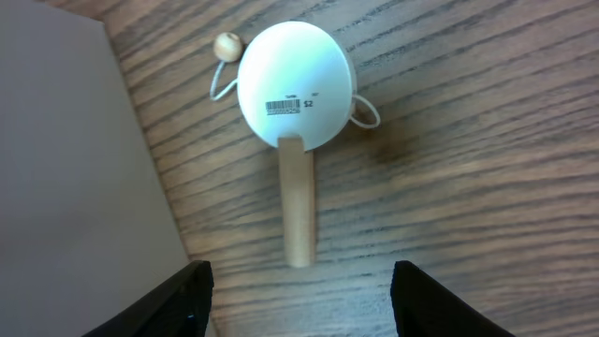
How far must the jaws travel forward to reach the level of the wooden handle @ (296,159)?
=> 1.7 inches
